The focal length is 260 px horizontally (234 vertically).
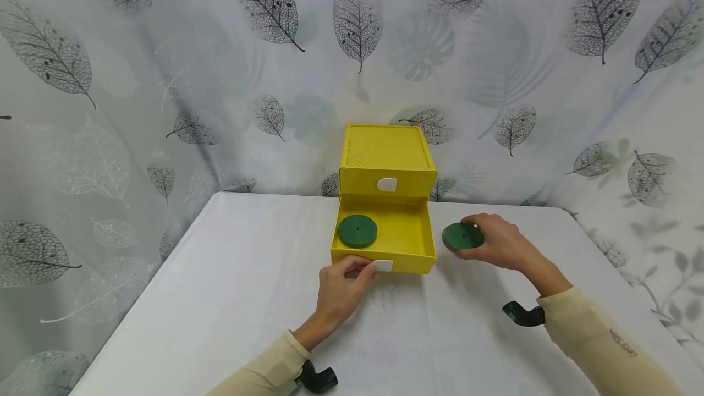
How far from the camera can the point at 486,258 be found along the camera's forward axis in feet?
1.43

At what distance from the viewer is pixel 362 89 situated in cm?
58.1

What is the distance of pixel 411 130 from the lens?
61.8cm

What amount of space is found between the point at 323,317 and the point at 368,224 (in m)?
0.22

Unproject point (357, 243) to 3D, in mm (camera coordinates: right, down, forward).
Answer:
(15, 102, 526)

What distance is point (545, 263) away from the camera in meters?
0.38

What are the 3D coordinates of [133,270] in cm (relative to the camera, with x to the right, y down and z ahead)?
(-42.2, 15.8, 50.8)

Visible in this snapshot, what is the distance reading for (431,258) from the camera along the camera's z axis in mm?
460

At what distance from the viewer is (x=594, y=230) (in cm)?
63.3

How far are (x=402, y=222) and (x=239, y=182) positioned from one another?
0.48 meters

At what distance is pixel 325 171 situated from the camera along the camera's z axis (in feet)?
2.48

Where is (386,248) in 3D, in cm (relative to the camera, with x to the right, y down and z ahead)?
(7.4, 11.2, 52.2)

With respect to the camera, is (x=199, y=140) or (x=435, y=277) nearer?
(x=435, y=277)

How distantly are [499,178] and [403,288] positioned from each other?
435 mm

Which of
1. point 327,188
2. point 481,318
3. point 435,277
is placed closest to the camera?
point 481,318

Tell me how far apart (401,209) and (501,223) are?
20.8cm

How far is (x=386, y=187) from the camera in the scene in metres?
0.51

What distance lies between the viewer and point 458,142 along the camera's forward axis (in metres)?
0.67

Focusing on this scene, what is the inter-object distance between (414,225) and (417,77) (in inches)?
13.91

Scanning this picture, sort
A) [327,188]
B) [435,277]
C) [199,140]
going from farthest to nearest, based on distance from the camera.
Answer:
[327,188], [199,140], [435,277]

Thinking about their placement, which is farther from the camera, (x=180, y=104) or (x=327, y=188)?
(x=327, y=188)

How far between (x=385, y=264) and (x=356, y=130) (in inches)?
13.63

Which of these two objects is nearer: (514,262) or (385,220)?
(514,262)
